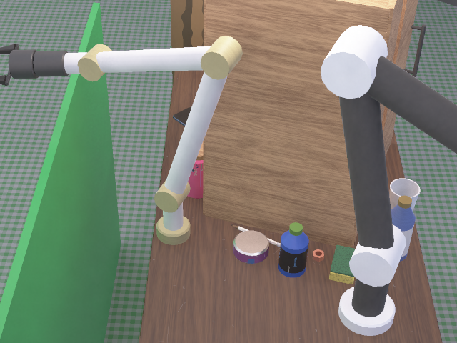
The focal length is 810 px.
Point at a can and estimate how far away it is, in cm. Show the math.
Position in the image: (250, 246)
Opposite edges: (233, 246), (268, 246)
Apparent size = 268 - 233 = 35 px
Physical size ≈ 8.2 cm
Distance from the camera = focal length · physical size / apparent size = 810 · 8.2 / 35 = 189.8 cm
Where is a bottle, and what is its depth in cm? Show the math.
Position in the image: (293, 251)
Opposite edges: (280, 248), (307, 251)
Apparent size = √((307 - 280)² + (251 - 248)²) = 27 px
Physical size ≈ 6.1 cm
Distance from the camera = focal length · physical size / apparent size = 810 · 6.1 / 27 = 183.0 cm
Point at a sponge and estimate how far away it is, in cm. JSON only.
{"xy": [342, 265], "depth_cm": 187.5}
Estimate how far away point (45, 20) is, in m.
4.436
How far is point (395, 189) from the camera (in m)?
2.010
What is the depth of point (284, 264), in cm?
187.0
